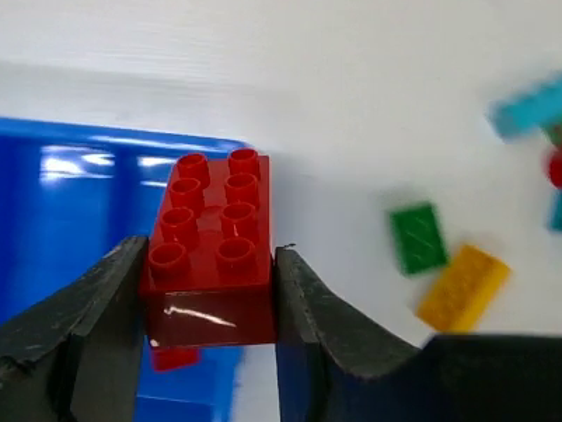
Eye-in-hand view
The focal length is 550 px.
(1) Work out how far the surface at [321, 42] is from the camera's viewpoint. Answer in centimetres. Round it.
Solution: 40
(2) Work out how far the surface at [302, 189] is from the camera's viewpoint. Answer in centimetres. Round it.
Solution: 40
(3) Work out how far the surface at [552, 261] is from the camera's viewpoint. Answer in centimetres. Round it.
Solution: 42
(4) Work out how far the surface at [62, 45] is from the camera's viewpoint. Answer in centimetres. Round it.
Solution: 39
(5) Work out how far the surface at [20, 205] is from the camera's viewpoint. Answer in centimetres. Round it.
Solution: 38
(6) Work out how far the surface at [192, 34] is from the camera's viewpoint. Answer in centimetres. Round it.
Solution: 39
